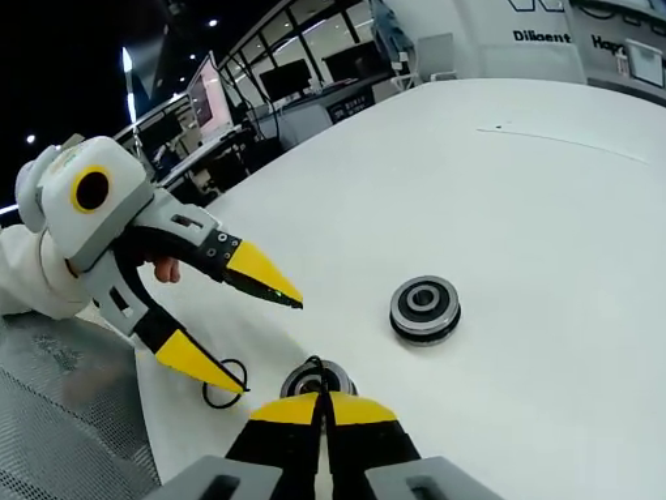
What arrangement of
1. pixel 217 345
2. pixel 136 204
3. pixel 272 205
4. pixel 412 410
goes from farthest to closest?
pixel 272 205 > pixel 217 345 > pixel 136 204 > pixel 412 410

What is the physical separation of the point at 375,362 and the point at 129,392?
27.4cm

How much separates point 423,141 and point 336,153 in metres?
0.176

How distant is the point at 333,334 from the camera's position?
185mm

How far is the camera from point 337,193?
1.181 feet

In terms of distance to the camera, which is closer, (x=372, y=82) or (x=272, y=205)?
(x=272, y=205)

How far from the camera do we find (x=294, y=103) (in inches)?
89.47

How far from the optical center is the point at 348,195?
1.134 ft

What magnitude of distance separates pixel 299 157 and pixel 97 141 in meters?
0.511

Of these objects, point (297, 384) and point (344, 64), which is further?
point (344, 64)

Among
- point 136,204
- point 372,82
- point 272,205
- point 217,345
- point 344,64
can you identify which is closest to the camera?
point 136,204

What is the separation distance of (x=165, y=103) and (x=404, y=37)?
15.811 feet

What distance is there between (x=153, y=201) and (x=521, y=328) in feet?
0.818

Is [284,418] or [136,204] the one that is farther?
[136,204]

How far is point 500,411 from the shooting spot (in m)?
0.102

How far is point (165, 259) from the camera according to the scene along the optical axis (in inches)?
7.09

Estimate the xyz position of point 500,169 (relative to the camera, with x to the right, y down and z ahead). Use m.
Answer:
(0.193, -0.094, 0.267)

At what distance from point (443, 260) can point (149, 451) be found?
289 millimetres

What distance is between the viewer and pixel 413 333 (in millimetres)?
146

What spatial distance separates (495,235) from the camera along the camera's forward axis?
196 millimetres

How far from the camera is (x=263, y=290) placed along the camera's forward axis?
15.3cm

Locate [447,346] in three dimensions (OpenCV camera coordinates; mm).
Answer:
(67, 55, 145)

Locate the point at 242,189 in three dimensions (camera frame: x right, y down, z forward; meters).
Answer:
(-0.194, -0.131, 0.566)
